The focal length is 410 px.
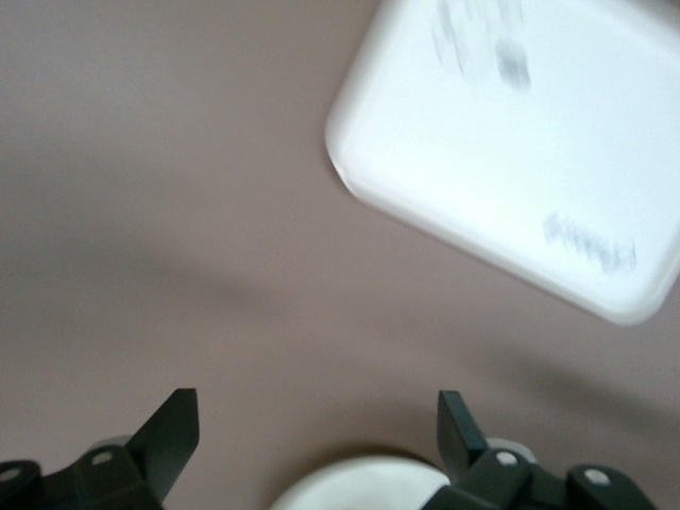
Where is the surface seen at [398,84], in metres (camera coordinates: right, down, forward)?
(0.041, -0.129, 0.301)

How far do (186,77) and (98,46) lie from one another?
0.205 ft

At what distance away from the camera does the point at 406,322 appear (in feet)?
1.112

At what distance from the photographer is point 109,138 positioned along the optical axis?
29.8 centimetres

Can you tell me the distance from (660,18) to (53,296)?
51.1 cm

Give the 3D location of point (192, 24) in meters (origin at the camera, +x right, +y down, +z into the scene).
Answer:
(-0.108, -0.168, 0.292)

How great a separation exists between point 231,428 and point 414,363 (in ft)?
0.531

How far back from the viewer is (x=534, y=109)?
31.5 cm

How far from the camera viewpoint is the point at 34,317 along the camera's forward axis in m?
0.311

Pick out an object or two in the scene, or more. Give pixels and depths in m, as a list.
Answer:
- tray (511, 137): 0.316 m

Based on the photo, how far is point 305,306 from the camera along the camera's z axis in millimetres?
330

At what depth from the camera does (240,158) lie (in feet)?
1.012

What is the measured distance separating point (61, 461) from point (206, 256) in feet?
0.678

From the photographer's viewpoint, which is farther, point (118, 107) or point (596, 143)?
point (596, 143)

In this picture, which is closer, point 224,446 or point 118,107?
point 118,107

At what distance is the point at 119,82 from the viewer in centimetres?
29.3

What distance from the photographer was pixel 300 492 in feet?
1.141
